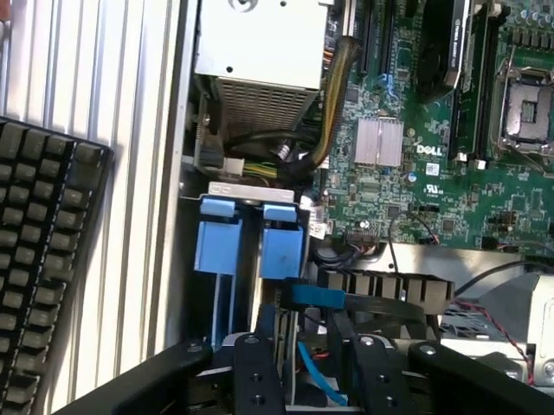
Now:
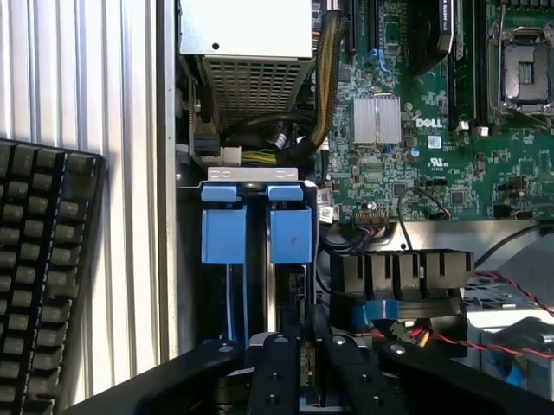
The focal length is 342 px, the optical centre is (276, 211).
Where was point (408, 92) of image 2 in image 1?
[412, 118]
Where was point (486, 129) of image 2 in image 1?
[483, 162]
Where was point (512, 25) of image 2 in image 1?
[521, 64]
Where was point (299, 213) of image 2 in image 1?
[290, 233]
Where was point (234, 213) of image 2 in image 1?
[229, 227]
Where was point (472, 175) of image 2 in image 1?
[465, 205]
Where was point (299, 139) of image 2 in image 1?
[300, 155]
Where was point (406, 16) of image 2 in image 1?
[419, 44]
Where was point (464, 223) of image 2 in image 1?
[452, 250]
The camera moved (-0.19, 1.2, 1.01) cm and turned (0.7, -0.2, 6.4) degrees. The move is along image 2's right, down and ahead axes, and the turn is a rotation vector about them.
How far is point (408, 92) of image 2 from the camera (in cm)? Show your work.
Same point in image 1: (412, 118)
Lens distortion: small
Corrected for the turn = (412, 118) rotated by (-0.7, 0.2, -6.4) degrees = (402, 108)
Parallax in y = 108 - 92 = 16 px
Pixels from centre = 108 - 211 = -103 px
Depth = (focal length × move down - pixels from centre × move ahead) / parallax = (342 × 1.2 - (-103) × 1.01) / 16 = (410.4 - (-104.03)) / 16 = 514.43 / 16 = 32.2 cm
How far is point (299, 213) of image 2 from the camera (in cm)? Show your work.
Same point in image 1: (290, 233)
Lens distortion: small
Corrected for the turn = (290, 233) rotated by (-0.7, 0.2, -6.4) degrees = (294, 235)
Parallax in y = 235 - 213 = 22 px
Pixels from centre = 235 - 211 = 24 px
Depth = (focal length × move down - pixels from centre × move ahead) / parallax = (342 × 1.2 - 24 × 1.01) / 22 = (410.4 - 24.24) / 22 = 386.16 / 22 = 17.6 cm
